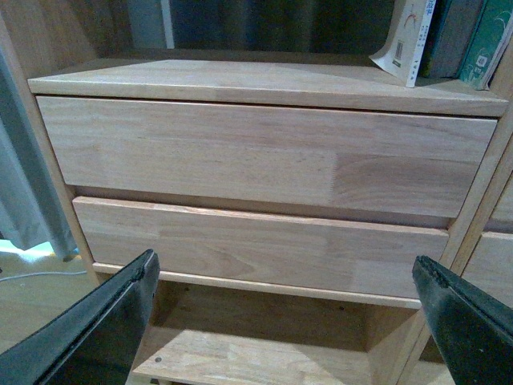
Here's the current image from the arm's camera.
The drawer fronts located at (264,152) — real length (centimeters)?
Approx. 55 centimeters.
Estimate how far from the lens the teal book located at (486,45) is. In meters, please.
Approx. 0.36 meters.
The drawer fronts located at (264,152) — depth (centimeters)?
Approx. 40 centimeters.
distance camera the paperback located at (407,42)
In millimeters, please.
Approx. 382 millimeters.
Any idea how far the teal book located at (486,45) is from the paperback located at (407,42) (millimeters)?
Approx. 84 millimeters.
